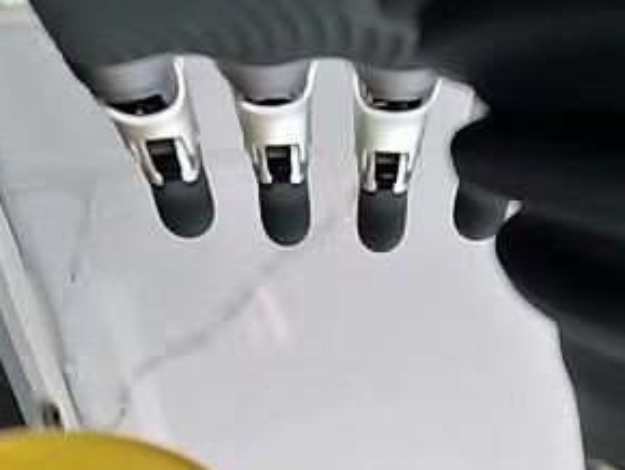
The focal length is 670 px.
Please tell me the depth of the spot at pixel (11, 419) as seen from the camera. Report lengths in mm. 415 mm or so.
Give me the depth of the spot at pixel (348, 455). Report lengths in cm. 71.0 cm or so.
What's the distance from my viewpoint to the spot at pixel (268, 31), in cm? Depth: 8.1 cm.
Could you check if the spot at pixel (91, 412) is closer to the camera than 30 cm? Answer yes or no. No.
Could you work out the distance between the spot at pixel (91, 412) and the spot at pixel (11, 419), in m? 0.205 m
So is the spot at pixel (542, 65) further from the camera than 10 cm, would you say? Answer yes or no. No.
